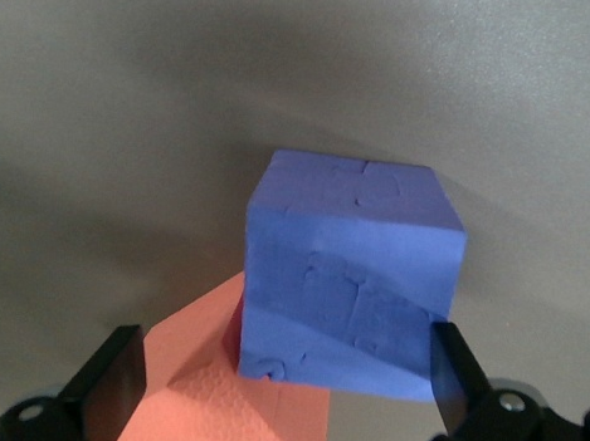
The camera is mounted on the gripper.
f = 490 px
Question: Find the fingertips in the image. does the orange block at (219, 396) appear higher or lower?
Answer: Lower.

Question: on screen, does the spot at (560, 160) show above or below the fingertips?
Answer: Above.

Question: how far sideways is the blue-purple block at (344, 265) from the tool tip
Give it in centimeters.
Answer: Right by 1.7 centimeters.

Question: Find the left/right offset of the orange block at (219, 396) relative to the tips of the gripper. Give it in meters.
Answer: Left by 0.021 meters.

